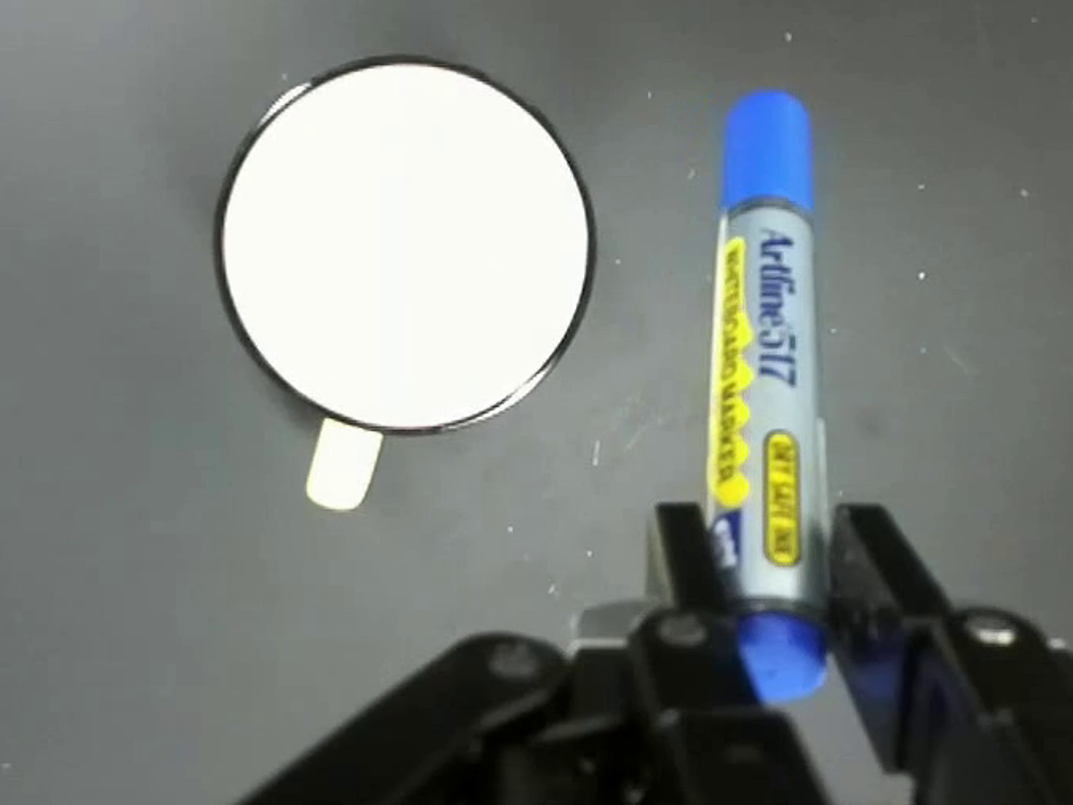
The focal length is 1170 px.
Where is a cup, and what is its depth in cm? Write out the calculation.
Location: (409, 245)
Edge pixels: (330, 73), (480, 420)
Size in pixels = √((480 - 330)² + (420 - 73)²) = 378 px
Real size ≈ 9.1 cm
Depth = focal length · real size / size in pixels = 1170 · 9.1 / 378 = 28.2 cm
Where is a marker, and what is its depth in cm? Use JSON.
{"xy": [768, 334], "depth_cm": 20.0}
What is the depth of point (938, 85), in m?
0.396
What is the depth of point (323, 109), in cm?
27.9
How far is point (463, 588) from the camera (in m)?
0.412
